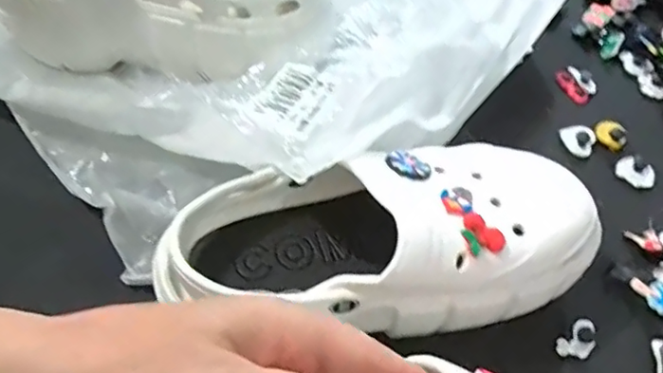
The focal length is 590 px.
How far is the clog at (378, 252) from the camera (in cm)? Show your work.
Edges: (153, 275), (600, 221)
Physical size ≈ 25.8 cm
Size in pixels = √((600 - 153)² + (275 - 221)²) = 450 px
Distance from the camera = focal length × physical size / size in pixels = 590 × 25.8 / 450 = 33.8 cm
